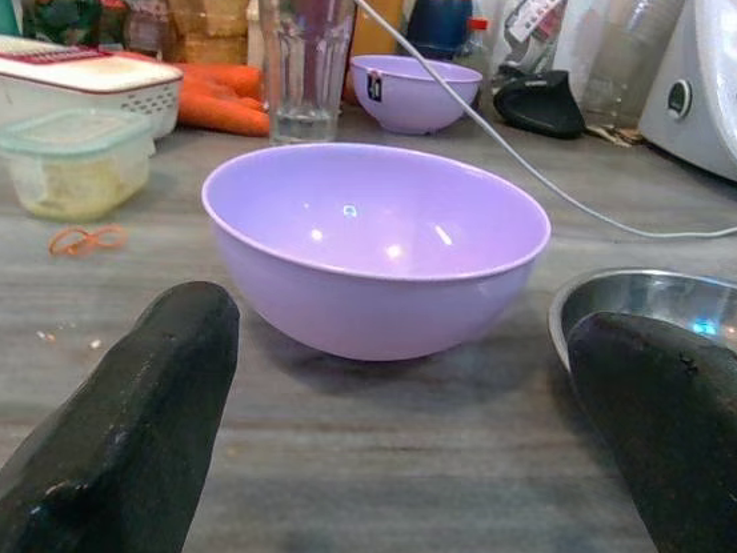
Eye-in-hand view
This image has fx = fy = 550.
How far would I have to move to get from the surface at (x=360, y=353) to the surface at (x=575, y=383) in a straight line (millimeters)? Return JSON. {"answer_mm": 112}
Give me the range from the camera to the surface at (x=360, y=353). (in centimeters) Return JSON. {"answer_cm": 20.7}
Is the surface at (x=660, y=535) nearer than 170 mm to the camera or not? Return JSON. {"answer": true}
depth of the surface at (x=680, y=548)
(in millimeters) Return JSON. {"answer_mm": 72}
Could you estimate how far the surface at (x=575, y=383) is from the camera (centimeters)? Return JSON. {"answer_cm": 10.4}
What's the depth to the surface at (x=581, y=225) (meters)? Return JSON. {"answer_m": 0.408}
